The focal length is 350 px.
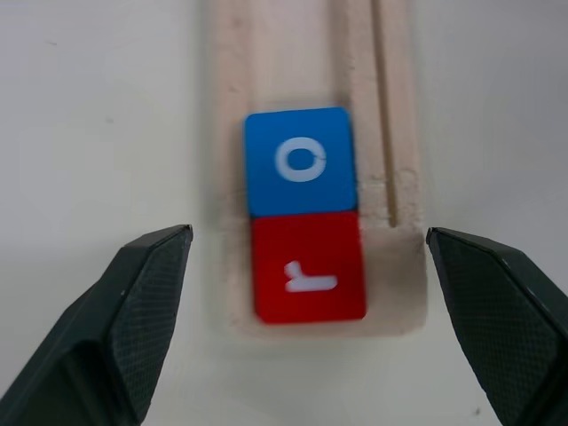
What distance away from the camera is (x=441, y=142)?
115mm

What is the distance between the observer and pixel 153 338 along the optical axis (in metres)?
0.076

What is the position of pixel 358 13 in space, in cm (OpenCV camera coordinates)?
(2.4, -6.4, 11.0)

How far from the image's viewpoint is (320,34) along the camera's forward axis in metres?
0.117

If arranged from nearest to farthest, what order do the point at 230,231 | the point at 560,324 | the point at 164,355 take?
1. the point at 560,324
2. the point at 164,355
3. the point at 230,231

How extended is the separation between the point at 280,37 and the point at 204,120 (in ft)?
0.125

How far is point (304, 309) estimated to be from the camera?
9.8 centimetres

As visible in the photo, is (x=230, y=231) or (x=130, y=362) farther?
(x=230, y=231)

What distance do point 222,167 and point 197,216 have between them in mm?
19

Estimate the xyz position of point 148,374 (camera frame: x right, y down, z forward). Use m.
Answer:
(-0.028, 0.034, 0.073)

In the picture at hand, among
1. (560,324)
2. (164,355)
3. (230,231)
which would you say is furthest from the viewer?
(230,231)

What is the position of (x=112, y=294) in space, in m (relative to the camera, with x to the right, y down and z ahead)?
(-0.031, 0.015, 0.063)

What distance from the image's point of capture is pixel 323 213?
0.101 m

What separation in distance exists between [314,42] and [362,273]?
0.078 meters

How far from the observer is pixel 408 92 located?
4.19 inches

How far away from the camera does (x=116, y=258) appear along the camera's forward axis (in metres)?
0.072

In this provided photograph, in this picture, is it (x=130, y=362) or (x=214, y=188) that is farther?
(x=214, y=188)

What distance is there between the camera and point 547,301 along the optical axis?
0.061 metres

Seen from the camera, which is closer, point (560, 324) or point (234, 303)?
point (560, 324)

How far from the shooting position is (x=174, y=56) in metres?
0.121

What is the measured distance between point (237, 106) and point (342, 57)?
0.037 meters
